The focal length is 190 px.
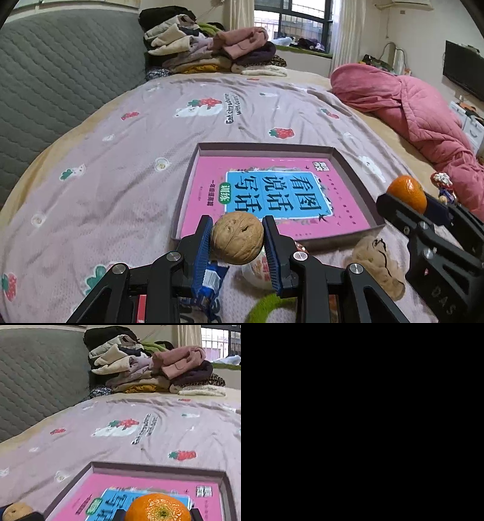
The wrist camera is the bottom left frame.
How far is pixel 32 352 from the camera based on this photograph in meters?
0.97

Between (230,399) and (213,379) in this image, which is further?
(213,379)

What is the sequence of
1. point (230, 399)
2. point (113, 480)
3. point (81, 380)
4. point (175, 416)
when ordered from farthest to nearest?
point (81, 380), point (230, 399), point (175, 416), point (113, 480)

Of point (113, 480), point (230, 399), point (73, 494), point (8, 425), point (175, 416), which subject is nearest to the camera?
point (73, 494)

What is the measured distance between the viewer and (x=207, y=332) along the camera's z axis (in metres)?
2.92

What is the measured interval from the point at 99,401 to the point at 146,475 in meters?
0.79

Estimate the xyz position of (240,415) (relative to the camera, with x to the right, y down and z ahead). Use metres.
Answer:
(0.505, -0.056, 0.687)

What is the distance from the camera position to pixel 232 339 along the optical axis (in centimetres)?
276.2

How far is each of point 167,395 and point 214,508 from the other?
0.93 m

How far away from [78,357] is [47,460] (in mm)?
1068

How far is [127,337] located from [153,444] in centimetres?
117.2

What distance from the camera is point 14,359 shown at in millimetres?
850

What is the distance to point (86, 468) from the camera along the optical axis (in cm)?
41.4

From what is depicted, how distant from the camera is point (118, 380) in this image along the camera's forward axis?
1406mm

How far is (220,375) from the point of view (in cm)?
248.5

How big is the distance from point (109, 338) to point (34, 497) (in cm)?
137.9

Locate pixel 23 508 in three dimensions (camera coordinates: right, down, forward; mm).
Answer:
(-99, 74, 151)

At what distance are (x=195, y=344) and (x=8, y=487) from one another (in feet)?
8.65

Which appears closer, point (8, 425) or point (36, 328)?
point (8, 425)

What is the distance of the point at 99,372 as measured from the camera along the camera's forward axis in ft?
4.57

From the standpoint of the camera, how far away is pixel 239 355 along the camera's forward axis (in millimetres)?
2471

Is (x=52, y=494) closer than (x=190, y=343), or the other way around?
(x=52, y=494)

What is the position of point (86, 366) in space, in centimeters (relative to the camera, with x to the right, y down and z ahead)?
(-28.2, -46.0, 145.5)
